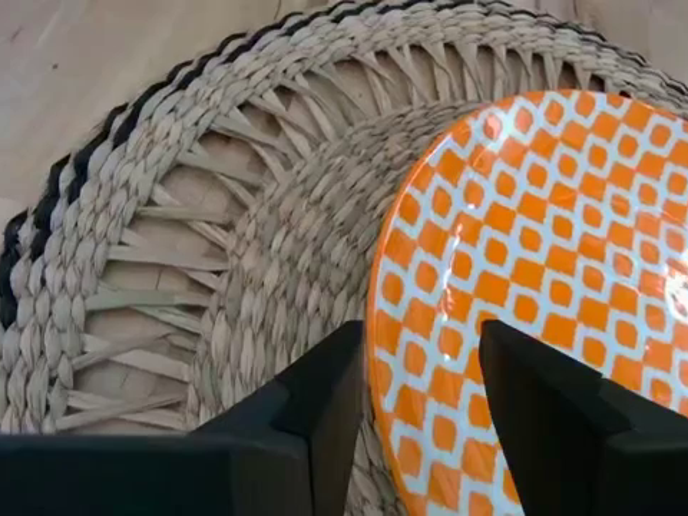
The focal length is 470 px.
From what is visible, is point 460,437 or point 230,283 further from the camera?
point 230,283

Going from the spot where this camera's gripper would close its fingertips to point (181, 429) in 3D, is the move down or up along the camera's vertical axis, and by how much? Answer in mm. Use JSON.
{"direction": "down", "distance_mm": 30}

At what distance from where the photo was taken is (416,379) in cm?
13.7

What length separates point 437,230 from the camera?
6.27 inches

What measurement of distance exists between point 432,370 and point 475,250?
48 mm

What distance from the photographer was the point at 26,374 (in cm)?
13.8

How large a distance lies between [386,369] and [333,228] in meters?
0.062

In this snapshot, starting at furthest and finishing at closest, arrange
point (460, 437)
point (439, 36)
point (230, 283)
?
point (439, 36), point (230, 283), point (460, 437)

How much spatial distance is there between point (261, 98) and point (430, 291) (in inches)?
4.15

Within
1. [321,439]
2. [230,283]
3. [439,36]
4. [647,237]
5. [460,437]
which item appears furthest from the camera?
[439,36]

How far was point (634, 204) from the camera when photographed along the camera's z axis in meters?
0.189

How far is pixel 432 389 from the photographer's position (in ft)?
0.457

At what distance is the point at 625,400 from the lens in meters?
0.064

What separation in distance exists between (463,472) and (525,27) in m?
0.217

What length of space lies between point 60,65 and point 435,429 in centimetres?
18.9

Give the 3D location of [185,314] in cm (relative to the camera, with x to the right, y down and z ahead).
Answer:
(-5.1, 1.8, 15.4)

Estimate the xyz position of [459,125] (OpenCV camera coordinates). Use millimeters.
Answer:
(43, -49, 168)

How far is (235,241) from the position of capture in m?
0.166

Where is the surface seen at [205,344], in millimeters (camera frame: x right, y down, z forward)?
(-43, 27, 150)

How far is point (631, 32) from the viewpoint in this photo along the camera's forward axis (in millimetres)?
259

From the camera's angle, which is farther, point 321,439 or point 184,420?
point 184,420

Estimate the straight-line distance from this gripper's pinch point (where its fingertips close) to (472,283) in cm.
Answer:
5.9

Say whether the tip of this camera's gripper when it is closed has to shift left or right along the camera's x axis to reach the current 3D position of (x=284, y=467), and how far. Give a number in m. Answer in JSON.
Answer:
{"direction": "left", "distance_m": 0.025}

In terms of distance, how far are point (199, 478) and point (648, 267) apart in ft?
0.644

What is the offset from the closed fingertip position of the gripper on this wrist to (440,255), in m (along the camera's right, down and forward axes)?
(0.015, -0.021, 0.050)

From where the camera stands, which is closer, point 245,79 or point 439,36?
point 245,79

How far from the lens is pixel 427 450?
0.129 meters
